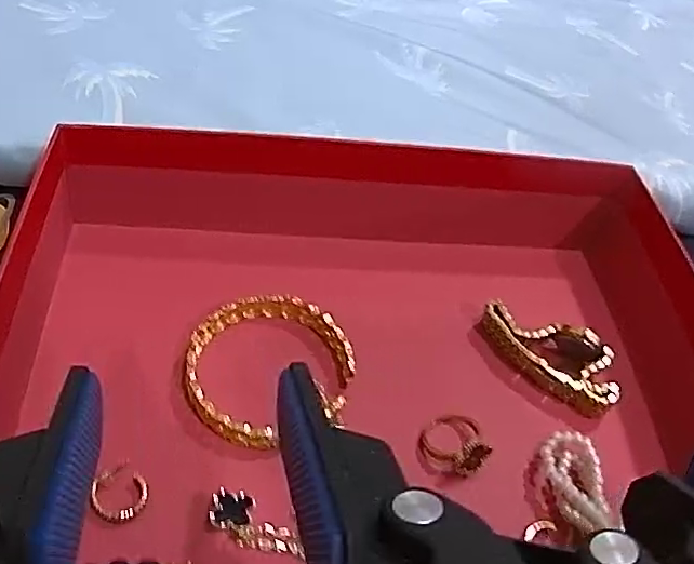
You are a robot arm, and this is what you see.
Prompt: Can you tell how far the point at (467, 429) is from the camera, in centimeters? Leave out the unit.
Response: 22.4

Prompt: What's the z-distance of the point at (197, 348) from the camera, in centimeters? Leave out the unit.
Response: 22.0

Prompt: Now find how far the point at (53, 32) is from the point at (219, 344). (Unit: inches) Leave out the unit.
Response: 7.2

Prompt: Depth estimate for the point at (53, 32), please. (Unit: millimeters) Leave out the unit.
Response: 286

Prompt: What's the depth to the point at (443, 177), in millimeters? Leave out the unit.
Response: 258

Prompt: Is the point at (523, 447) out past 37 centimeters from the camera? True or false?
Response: False

